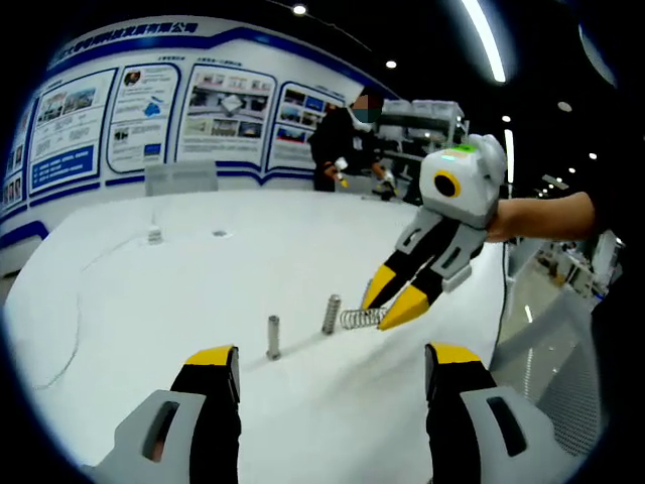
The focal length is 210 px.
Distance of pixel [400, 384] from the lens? roughly 0.199m
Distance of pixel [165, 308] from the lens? roughly 0.228m
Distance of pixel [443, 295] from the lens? roughly 0.401m
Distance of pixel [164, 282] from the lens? roughly 0.273m
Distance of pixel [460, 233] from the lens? roughly 0.175m
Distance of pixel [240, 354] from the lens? roughly 0.205m
